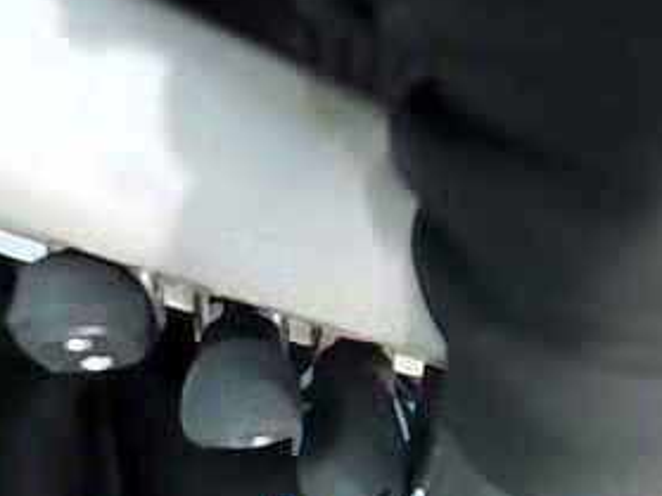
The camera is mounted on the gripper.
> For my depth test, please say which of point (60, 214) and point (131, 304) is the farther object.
Point (131, 304)
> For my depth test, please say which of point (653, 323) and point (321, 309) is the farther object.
Point (321, 309)
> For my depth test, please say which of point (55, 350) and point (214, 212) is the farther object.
Point (55, 350)
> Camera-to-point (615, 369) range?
6.1 cm
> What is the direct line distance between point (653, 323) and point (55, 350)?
7.3 cm
